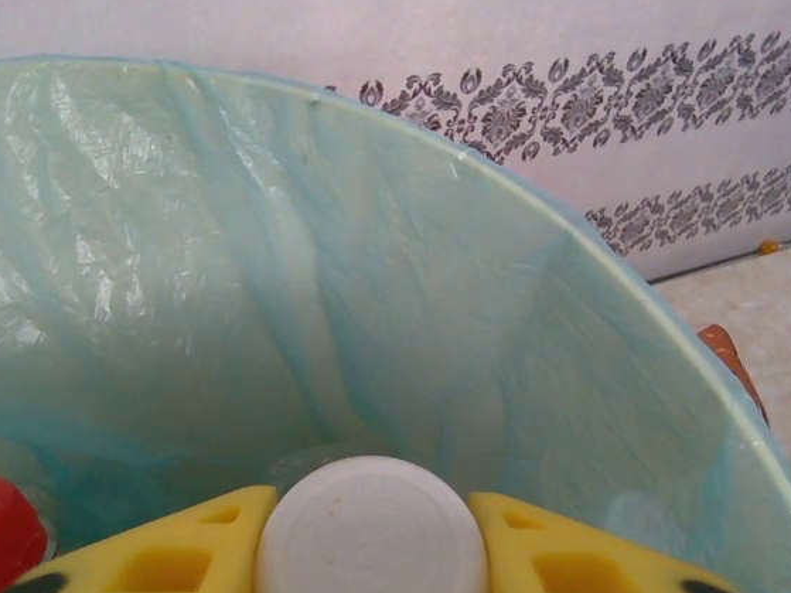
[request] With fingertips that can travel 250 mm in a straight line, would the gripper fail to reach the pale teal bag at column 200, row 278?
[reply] no
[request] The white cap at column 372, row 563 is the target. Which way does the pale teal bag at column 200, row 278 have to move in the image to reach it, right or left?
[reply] right
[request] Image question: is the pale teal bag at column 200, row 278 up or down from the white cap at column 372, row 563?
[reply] up
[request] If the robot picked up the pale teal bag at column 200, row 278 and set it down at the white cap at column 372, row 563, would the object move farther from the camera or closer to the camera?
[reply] closer
